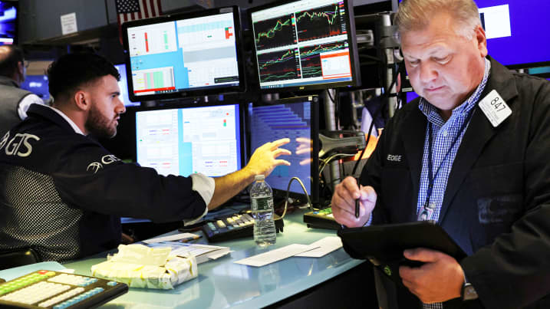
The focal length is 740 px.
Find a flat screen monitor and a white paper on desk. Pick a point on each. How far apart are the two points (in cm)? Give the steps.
Flat screen monitor: pixel (183, 55), depth ≈ 268.1 cm
White paper on desk: pixel (275, 255), depth ≈ 197.1 cm
Difference across the image ≈ 70.8 cm
Depth difference = 268.1 - 197.1 = 71.0 cm
Straight-line distance = sqrt(difference across the image^2 + depth difference^2) = sqrt(70.8^2 + 71.0^2) = 100.3 cm
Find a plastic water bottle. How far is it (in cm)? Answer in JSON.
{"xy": [262, 212], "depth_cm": 218.2}
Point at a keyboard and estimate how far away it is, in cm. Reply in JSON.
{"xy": [234, 227], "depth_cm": 219.5}
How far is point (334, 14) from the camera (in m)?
2.294
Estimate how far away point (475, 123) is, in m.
1.774
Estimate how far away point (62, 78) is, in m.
2.369
